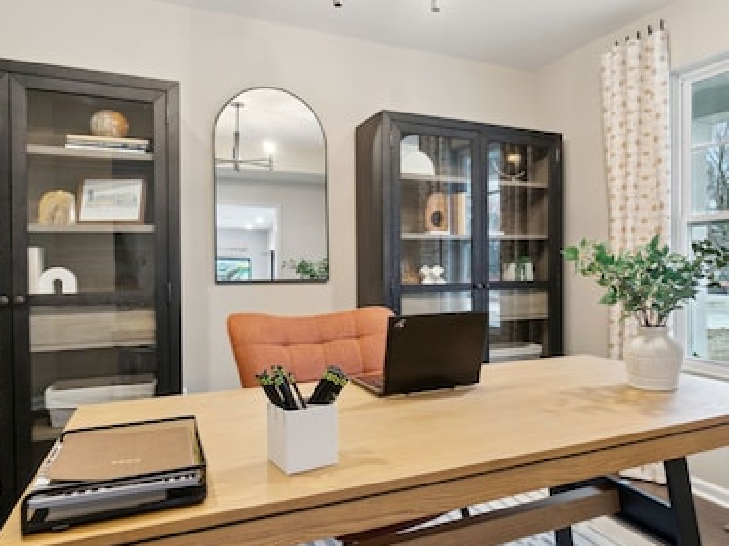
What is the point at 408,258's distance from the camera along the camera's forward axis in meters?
3.04

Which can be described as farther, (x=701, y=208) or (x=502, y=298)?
(x=502, y=298)

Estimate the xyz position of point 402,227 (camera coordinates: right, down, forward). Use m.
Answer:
(0.23, -0.25, 3.00)

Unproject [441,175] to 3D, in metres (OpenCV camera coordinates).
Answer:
(0.46, -0.56, 3.12)

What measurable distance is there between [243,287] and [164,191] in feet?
2.28

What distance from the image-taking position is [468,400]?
1.43 meters

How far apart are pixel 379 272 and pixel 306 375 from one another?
1.14m

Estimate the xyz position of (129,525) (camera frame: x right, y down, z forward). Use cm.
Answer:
(-32, 36, 80)

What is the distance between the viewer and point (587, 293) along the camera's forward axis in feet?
10.6

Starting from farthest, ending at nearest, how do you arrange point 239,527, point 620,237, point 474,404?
1. point 620,237
2. point 474,404
3. point 239,527

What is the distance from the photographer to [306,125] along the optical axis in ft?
10.2

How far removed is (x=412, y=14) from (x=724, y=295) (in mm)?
2201

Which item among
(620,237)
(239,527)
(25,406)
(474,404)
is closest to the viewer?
(239,527)

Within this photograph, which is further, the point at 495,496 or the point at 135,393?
the point at 135,393

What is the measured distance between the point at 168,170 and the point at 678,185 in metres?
2.57

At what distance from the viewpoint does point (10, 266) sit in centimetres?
234

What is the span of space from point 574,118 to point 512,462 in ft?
9.57

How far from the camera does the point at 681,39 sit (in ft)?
8.63

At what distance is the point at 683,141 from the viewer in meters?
2.74

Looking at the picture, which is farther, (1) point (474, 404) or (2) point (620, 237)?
(2) point (620, 237)

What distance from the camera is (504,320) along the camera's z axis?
10.7 ft

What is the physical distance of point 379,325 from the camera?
200 centimetres

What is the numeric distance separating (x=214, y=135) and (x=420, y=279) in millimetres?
1344
